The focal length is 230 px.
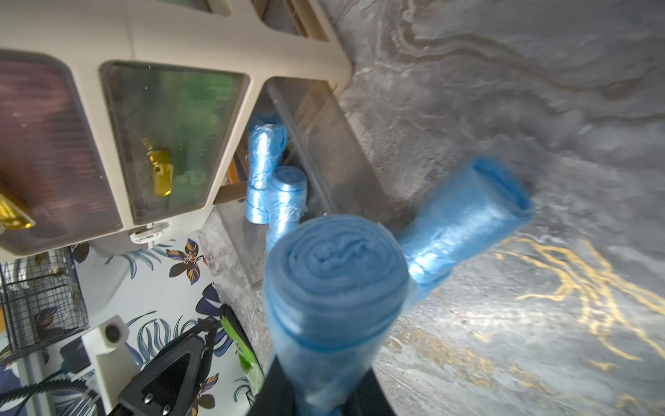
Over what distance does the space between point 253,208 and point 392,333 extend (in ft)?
0.609

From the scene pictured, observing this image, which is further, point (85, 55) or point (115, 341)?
point (115, 341)

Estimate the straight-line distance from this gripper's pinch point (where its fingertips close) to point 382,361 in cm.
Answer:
17.9

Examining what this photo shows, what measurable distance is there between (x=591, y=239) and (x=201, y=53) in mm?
204

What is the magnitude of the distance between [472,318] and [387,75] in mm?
170

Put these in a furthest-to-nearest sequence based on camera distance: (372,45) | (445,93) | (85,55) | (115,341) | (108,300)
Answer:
(108,300), (115,341), (372,45), (445,93), (85,55)

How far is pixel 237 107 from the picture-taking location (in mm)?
154

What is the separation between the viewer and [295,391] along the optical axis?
0.064 m

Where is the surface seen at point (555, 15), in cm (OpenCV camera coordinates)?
(10.5, -7.9, 10.5)

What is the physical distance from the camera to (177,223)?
48.7cm

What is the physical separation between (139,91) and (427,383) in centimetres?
27.9

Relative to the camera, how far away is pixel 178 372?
26.5 cm

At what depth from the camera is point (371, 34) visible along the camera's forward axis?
0.557ft

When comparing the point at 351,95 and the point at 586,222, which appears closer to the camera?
the point at 586,222

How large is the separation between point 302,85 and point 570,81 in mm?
142

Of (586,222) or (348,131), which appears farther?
(348,131)

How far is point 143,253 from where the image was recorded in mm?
697

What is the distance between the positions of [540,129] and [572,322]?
0.096 metres

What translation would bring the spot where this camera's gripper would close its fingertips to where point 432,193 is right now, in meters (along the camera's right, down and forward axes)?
(0.076, -0.058, 0.067)

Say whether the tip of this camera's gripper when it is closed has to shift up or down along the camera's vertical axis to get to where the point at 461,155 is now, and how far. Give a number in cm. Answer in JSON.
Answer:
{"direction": "up", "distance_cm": 7.9}

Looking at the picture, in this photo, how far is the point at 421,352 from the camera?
0.198 metres

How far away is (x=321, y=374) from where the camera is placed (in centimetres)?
6.2

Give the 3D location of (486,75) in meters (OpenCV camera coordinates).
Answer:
(0.090, -0.065, 0.127)

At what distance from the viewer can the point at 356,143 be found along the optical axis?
0.188m

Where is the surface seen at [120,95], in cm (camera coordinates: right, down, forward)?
(-9.7, -4.8, 11.1)

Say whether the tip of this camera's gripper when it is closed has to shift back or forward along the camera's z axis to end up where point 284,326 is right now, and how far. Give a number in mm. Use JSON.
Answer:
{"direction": "back", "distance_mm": 30}

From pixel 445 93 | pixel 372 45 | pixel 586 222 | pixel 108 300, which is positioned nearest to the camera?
pixel 586 222
